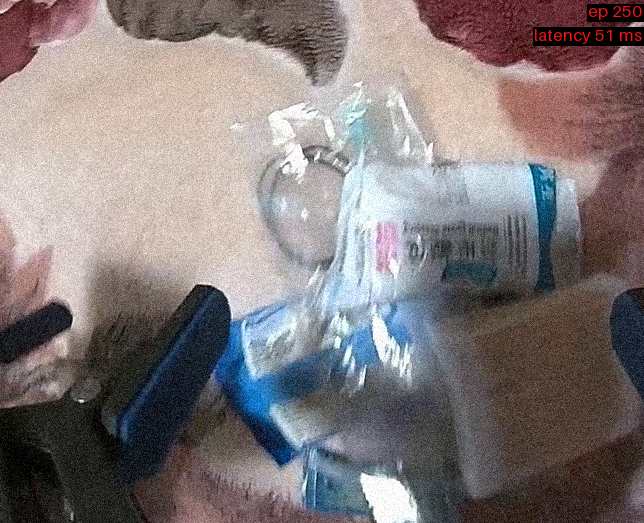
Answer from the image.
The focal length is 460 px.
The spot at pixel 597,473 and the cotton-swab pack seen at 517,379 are 7.8 cm apart.
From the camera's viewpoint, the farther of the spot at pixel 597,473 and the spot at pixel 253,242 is the spot at pixel 253,242.
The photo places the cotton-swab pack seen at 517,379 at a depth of 14.2 cm.
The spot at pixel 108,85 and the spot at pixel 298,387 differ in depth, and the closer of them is the spot at pixel 298,387.
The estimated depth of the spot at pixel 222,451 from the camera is 23.5 cm.
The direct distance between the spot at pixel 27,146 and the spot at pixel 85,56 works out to 9.1 cm.
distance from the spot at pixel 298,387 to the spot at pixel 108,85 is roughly 25.1 cm
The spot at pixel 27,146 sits 31.7 cm from the camera.
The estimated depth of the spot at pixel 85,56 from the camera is 33.1 cm.
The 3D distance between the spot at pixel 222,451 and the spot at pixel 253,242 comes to 11.7 cm.
